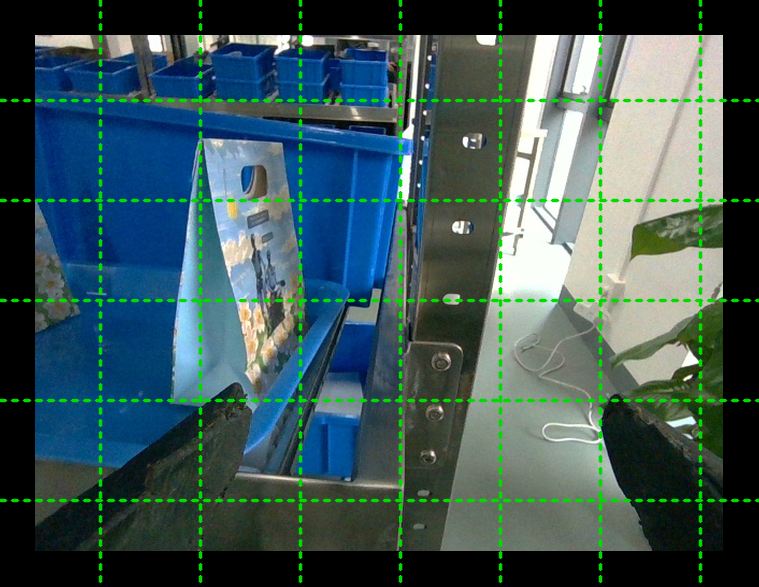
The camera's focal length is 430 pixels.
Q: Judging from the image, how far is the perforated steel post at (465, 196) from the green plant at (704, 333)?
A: roughly 82.7cm
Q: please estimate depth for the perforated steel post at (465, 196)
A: roughly 24.8cm
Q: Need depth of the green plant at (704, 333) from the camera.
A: roughly 83.9cm
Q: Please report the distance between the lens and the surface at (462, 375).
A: roughly 30.9cm
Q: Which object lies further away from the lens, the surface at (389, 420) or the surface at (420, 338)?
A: the surface at (420, 338)
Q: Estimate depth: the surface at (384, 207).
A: roughly 42.3cm
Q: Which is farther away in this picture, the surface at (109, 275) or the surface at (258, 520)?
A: the surface at (109, 275)
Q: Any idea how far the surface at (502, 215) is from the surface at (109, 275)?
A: roughly 38.4cm
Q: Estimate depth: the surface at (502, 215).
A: roughly 25.2cm
